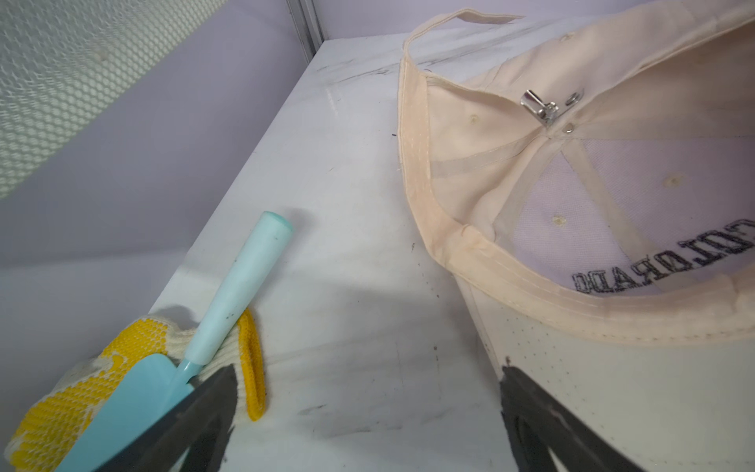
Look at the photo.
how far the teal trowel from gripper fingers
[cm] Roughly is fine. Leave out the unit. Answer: 12
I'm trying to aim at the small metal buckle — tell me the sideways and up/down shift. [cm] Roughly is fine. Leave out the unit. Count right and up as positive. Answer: 10, 8
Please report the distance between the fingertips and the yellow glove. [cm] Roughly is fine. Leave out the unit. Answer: 21
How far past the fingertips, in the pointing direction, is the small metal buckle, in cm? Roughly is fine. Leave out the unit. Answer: 11
